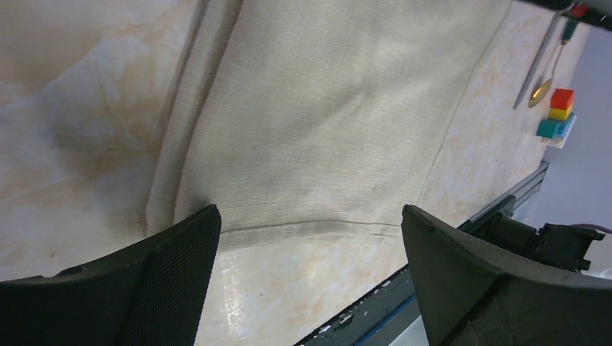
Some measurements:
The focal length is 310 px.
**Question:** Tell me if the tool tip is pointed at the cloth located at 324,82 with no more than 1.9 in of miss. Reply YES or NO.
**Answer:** YES

